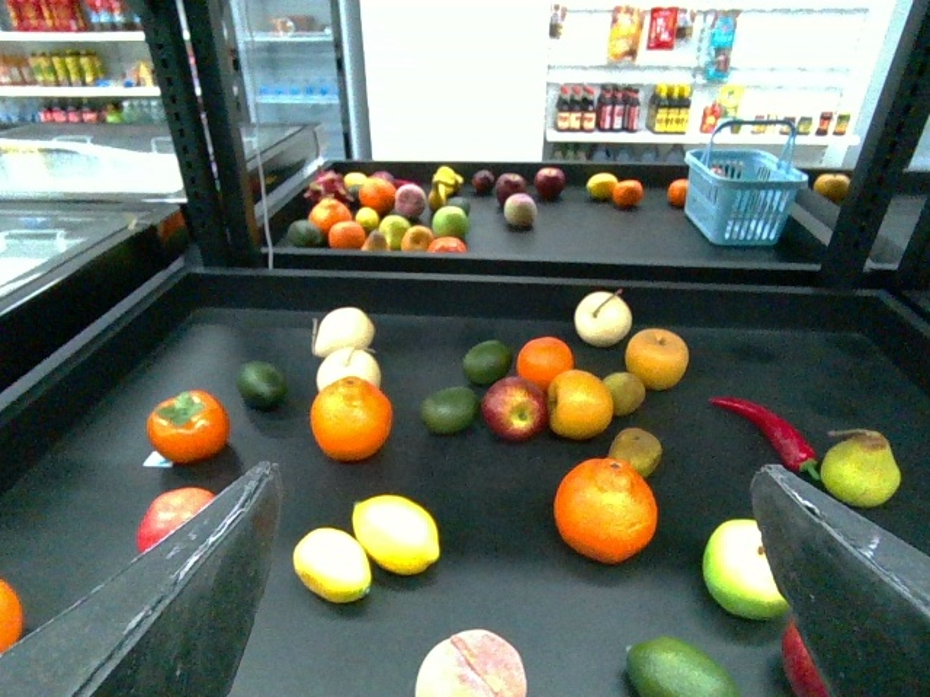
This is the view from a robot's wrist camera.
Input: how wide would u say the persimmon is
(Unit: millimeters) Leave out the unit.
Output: 91
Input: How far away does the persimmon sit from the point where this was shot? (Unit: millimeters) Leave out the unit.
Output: 677
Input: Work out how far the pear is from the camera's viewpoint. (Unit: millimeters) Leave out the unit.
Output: 628
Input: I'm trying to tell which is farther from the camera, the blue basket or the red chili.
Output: blue basket
